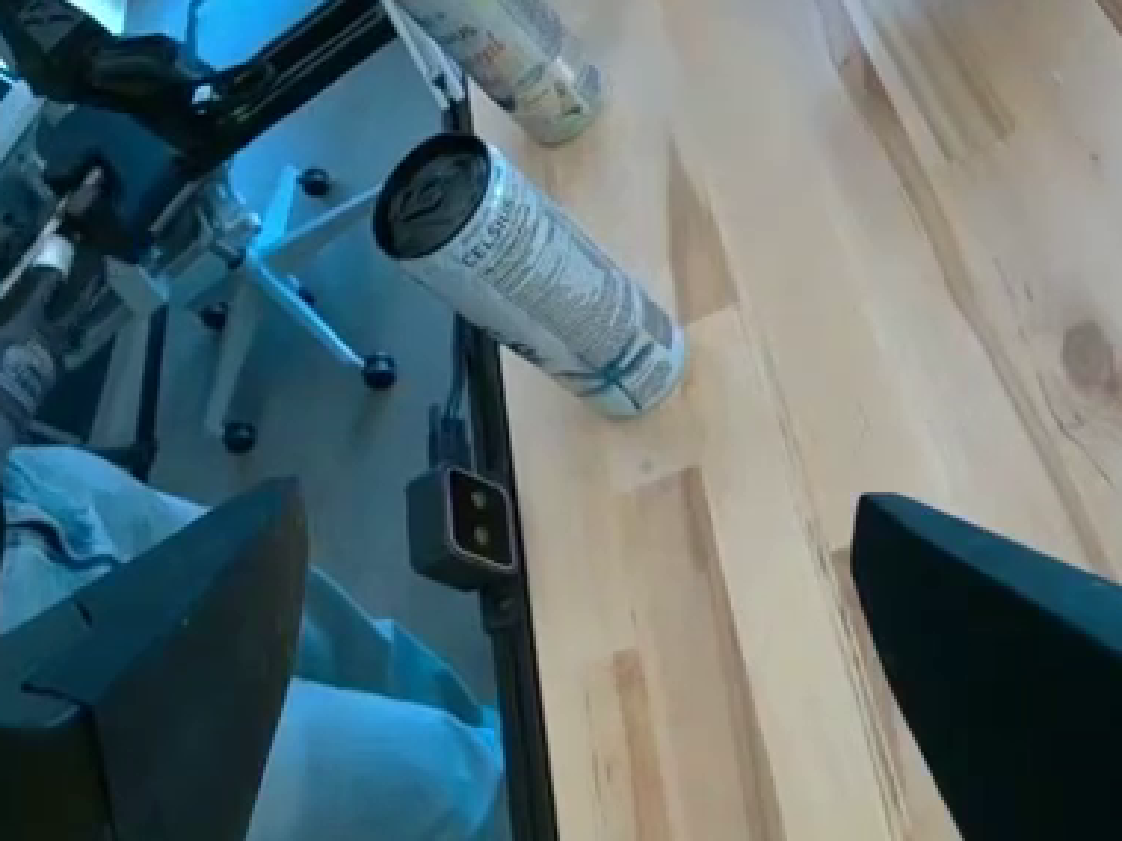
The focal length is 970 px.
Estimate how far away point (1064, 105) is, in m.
0.396
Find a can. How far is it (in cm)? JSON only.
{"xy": [478, 232], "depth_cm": 34.5}
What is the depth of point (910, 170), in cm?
42.6
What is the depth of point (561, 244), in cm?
37.2
